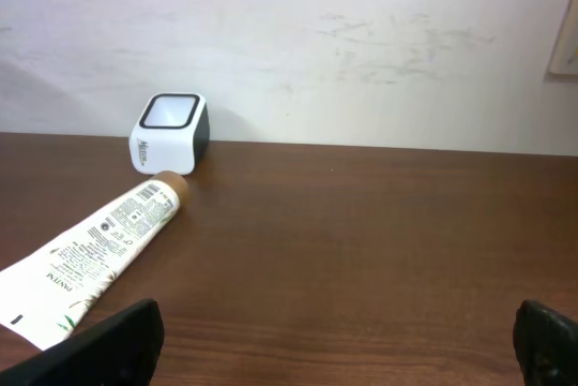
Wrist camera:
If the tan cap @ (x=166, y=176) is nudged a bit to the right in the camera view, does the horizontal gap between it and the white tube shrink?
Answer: no
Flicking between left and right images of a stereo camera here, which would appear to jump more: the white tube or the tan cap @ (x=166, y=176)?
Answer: the white tube
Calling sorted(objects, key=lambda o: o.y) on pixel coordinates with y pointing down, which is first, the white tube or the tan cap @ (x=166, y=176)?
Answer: the tan cap
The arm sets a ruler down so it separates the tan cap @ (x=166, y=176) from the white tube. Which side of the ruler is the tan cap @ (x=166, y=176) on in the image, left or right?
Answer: right
